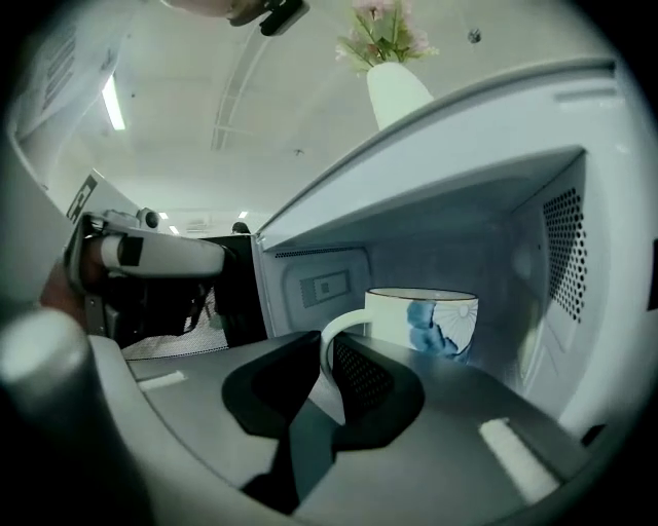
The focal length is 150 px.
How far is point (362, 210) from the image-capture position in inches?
3.53

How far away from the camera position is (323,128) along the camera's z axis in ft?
8.406

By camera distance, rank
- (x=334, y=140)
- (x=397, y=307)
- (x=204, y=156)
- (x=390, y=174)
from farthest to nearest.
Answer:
(x=334, y=140) > (x=204, y=156) > (x=397, y=307) > (x=390, y=174)

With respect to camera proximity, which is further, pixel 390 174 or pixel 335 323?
pixel 335 323

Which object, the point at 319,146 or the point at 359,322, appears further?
the point at 319,146

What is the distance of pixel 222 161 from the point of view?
2.375 meters

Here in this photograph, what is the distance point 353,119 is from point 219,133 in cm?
247.2

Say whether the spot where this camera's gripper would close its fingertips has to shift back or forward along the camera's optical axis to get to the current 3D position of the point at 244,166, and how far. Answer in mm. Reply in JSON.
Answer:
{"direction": "forward", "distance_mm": 2546}

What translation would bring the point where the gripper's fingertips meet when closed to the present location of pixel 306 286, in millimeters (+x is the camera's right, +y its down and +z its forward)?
(-35, 1, 169)

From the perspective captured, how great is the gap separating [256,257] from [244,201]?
3253 mm

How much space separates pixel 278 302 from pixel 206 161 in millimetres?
3523

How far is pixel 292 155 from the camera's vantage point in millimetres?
3188

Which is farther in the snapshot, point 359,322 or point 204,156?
point 204,156

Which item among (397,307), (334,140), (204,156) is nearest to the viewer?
(397,307)

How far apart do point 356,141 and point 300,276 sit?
3.804 metres

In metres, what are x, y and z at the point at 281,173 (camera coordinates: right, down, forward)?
(-1.099, -1.871, 3.148)

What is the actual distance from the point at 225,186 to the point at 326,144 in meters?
2.312

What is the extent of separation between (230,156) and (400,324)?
3693mm

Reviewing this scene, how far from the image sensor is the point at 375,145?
70 mm

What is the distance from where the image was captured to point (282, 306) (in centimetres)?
24.2

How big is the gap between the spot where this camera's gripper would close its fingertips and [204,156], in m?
3.671

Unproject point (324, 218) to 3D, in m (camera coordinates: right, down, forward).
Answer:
(-0.004, -0.028, 0.112)

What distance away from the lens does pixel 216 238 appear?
0.194m

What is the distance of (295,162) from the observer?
10.844 ft

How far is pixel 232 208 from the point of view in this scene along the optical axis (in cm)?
268.4

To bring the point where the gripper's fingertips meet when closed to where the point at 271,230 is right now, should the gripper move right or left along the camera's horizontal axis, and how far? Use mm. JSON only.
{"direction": "left", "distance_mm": 66}

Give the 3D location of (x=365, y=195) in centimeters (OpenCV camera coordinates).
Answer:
(2.0, -3.4, 8.3)
